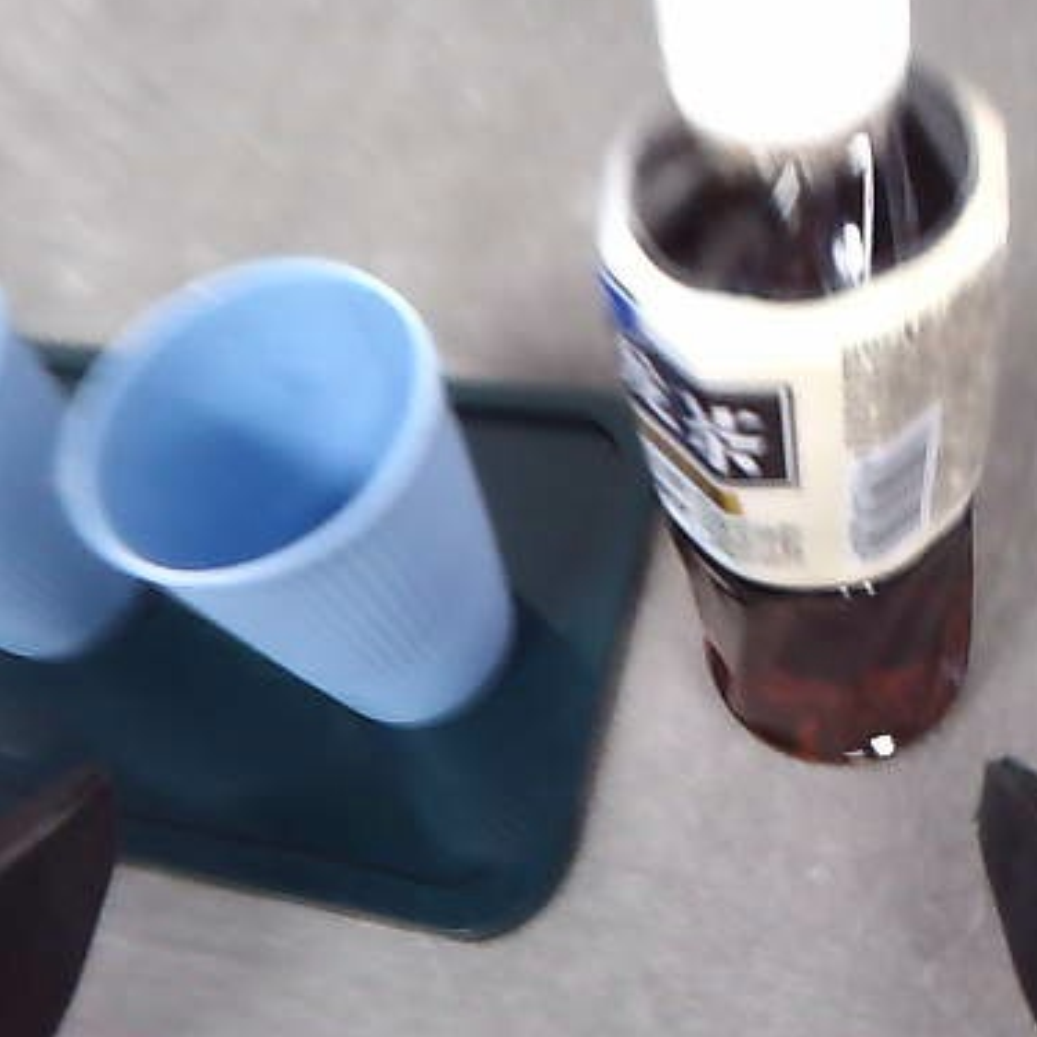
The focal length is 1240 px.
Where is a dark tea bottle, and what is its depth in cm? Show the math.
Position in the image: (806, 217)
Edges: (612, 306), (999, 306)
Span in pixels = 999 - 612 = 387 px
Physical span ≈ 5.7 cm
Depth = focal length * physical span / span in pixels = 1240 * 5.7 / 387 = 18.3 cm
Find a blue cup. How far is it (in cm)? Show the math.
Position in the image: (264, 460)
Edges: (116, 343), (503, 580)
Span in pixels = sqrt((503 - 116)^2 + (580 - 343)^2) = 454 px
Physical span ≈ 11.0 cm
Depth = focal length * physical span / span in pixels = 1240 * 11.0 / 454 = 30.0 cm
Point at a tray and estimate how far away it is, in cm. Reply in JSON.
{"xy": [253, 783], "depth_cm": 34.0}
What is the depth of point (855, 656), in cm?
26.2
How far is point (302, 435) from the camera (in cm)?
32.5
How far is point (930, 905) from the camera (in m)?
0.292
